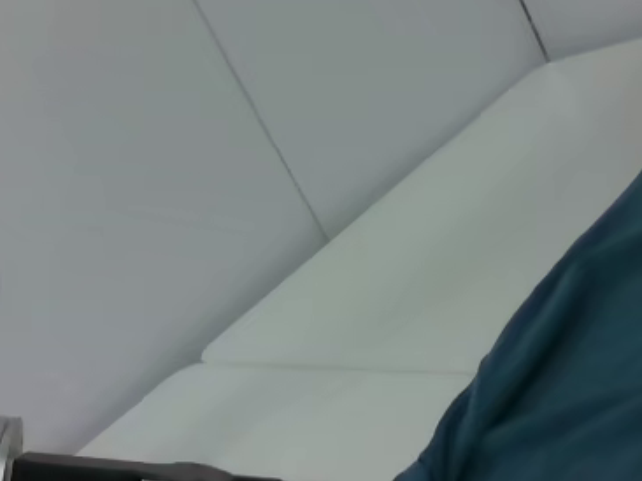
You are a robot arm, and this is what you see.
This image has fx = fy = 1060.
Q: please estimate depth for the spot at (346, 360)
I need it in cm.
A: Approximately 81.2 cm.
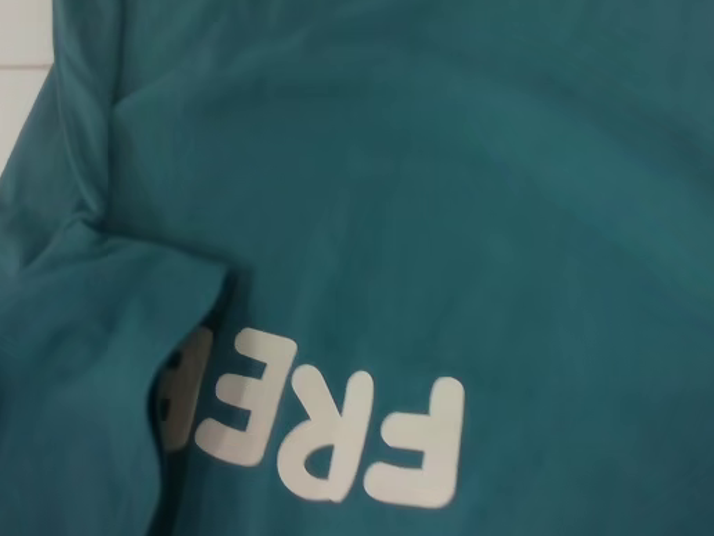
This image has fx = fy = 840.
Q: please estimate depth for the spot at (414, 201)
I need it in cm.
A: Approximately 34.8 cm.
